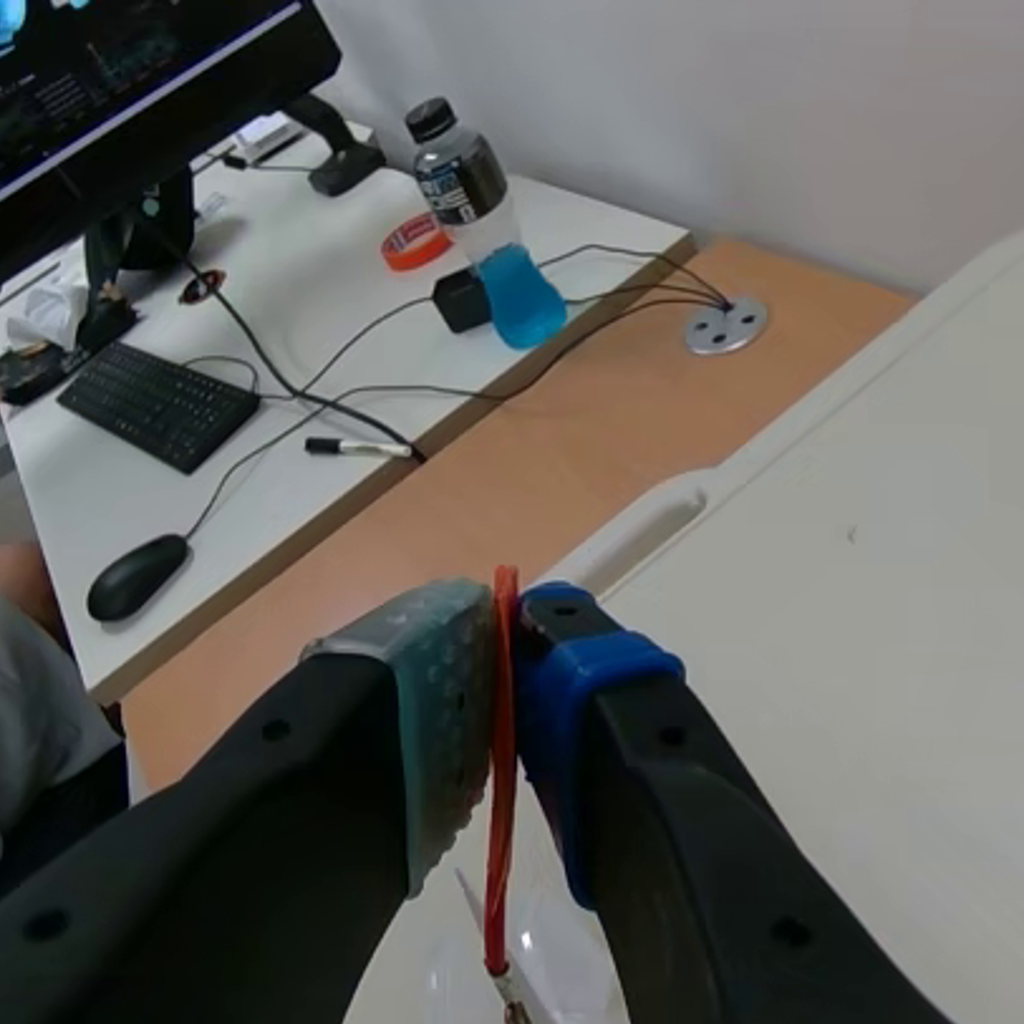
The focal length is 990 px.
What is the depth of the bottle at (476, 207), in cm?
83.1
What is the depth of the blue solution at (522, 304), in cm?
87.2
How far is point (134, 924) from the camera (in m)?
0.064
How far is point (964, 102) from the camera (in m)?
0.606
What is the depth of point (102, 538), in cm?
98.9
